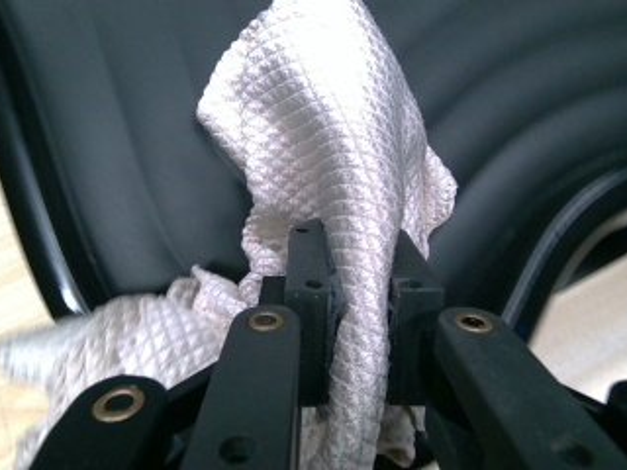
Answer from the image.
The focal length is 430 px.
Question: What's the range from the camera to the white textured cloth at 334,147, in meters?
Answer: 0.097 meters

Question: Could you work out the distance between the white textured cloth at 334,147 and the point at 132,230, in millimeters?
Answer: 167 millimeters

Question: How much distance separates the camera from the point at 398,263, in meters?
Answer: 0.091 meters

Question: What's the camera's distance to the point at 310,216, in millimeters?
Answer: 124 millimeters

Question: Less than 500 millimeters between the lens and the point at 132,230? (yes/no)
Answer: yes

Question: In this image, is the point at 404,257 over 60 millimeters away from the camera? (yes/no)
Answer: yes

